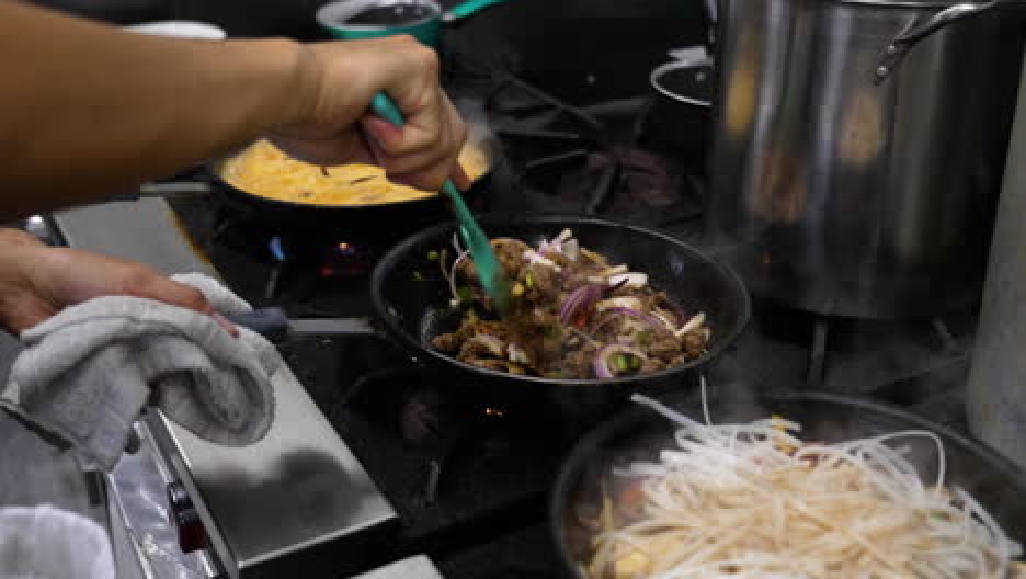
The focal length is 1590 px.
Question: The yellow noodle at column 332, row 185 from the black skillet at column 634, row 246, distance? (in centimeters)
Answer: 33 centimeters

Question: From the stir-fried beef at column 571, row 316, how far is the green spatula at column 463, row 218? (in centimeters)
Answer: 12 centimeters

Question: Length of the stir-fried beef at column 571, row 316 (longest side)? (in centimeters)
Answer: 19 centimeters

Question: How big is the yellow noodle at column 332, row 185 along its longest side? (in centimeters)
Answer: 24 centimeters

